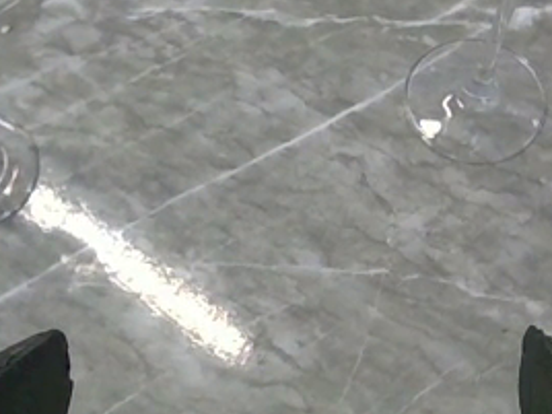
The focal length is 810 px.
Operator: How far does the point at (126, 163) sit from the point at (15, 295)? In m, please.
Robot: Around 0.085m
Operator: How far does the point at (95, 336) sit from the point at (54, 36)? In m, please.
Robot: Around 0.172m
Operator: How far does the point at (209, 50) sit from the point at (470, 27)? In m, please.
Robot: Around 0.143m
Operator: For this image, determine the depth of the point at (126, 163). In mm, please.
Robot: Around 417mm
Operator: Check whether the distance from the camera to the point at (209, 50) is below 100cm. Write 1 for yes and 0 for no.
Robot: 1
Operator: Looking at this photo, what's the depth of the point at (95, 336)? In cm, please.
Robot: Around 38.1cm
